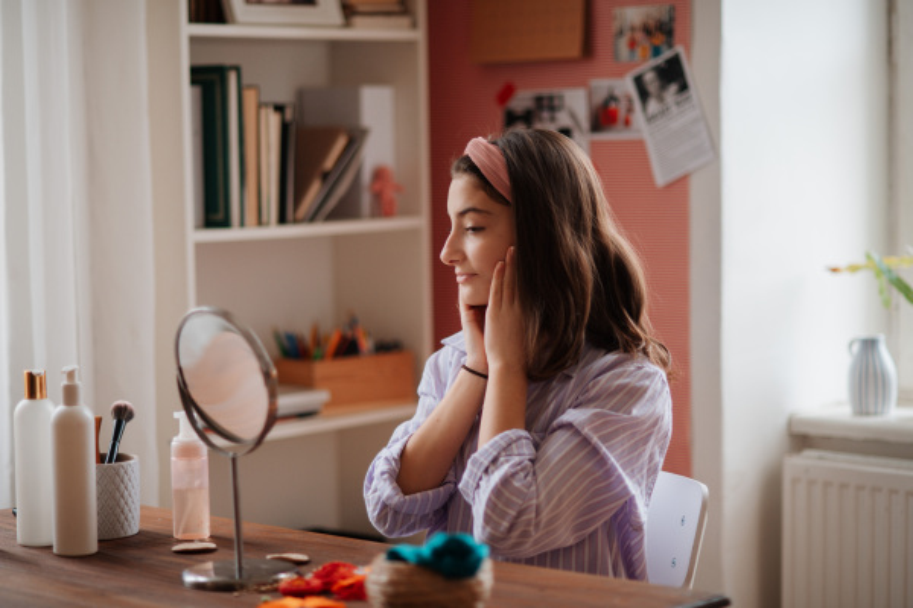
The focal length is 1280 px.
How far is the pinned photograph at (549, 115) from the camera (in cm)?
299.6
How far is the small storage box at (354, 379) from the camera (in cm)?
309.0
